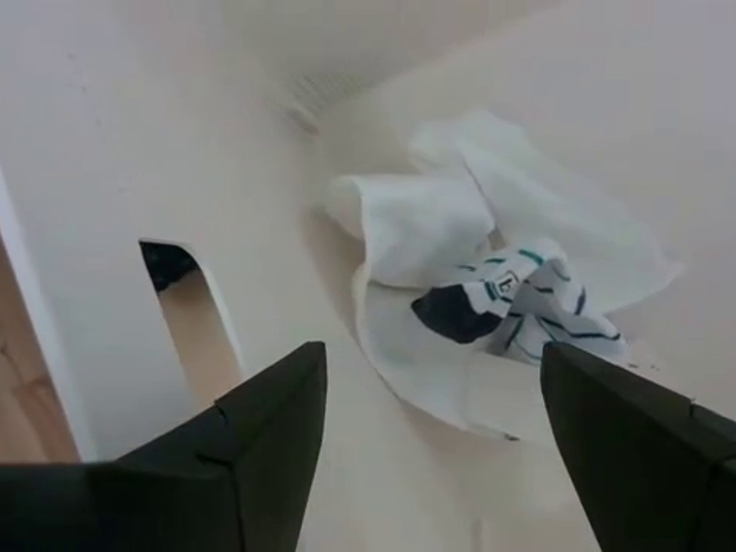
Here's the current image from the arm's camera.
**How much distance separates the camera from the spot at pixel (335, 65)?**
It's 25.4 cm away.

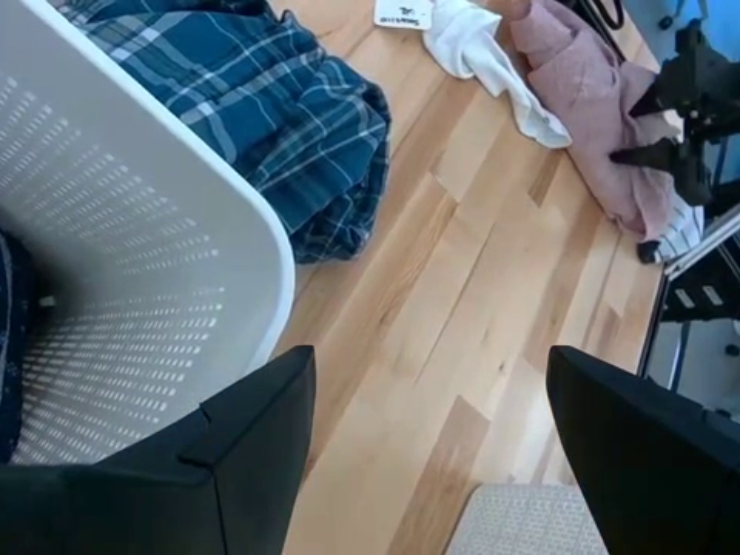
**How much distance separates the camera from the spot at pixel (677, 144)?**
It's 49.8 cm away.

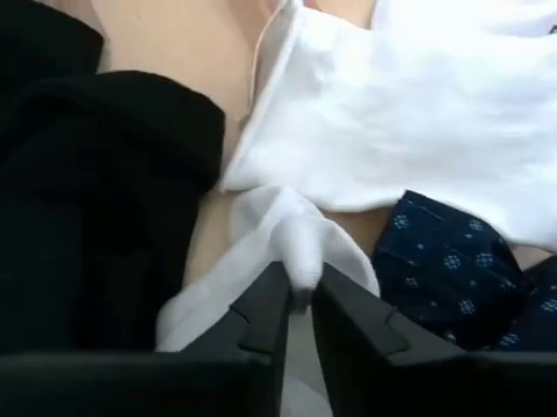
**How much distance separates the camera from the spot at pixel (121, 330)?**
It's 11.2 cm away.

